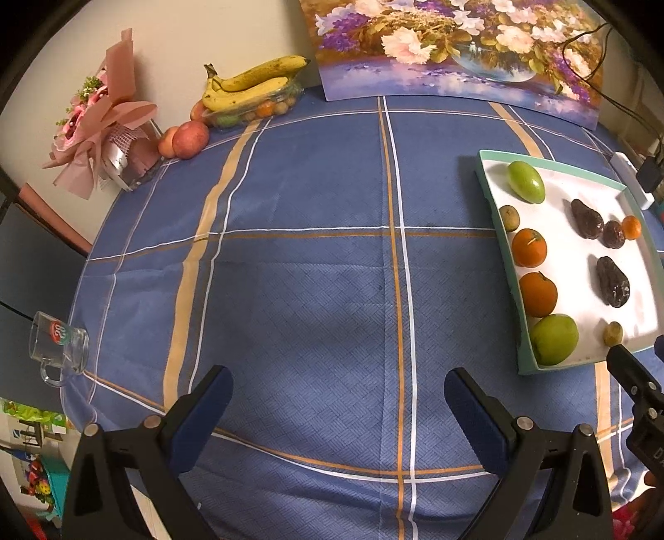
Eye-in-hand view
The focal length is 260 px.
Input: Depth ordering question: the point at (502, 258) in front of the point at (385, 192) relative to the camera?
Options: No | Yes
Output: Yes
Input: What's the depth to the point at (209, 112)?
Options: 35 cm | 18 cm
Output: 35 cm
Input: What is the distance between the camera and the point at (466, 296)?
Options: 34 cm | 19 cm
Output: 19 cm
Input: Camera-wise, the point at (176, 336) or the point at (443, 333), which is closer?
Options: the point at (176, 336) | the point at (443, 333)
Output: the point at (443, 333)
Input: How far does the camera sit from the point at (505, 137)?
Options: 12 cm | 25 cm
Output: 25 cm
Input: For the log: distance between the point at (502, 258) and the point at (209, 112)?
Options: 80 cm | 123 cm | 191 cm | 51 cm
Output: 51 cm
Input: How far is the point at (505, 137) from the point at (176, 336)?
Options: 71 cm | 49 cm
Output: 49 cm
